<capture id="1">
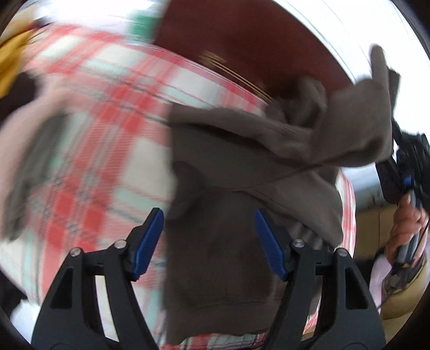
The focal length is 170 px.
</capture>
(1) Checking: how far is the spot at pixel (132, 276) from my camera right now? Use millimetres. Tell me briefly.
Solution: I'd estimate 61mm.
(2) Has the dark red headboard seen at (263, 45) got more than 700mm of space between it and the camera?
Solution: No
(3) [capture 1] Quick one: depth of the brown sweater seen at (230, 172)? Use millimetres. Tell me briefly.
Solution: The depth is 259mm.
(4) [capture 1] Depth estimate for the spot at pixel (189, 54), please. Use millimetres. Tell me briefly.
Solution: The camera is 350mm from the spot at pixel (189, 54).
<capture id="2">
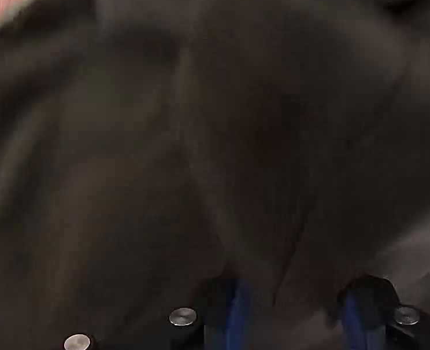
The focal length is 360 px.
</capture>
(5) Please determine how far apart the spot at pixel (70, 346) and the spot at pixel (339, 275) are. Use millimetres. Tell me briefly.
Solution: Roughly 75mm in a straight line.
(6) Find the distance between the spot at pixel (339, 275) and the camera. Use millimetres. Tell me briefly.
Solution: The camera is 95mm from the spot at pixel (339, 275).
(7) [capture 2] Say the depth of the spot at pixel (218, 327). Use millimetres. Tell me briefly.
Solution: 79mm from the camera.
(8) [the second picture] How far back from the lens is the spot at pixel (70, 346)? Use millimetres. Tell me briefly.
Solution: 73mm, roughly.
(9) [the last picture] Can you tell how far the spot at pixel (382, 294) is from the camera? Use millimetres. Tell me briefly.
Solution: It's roughly 84mm from the lens.
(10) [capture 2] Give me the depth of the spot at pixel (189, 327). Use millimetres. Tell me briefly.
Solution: The spot at pixel (189, 327) sits about 80mm away.
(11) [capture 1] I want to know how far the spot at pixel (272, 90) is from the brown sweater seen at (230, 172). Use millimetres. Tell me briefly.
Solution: Somewhere around 291mm.
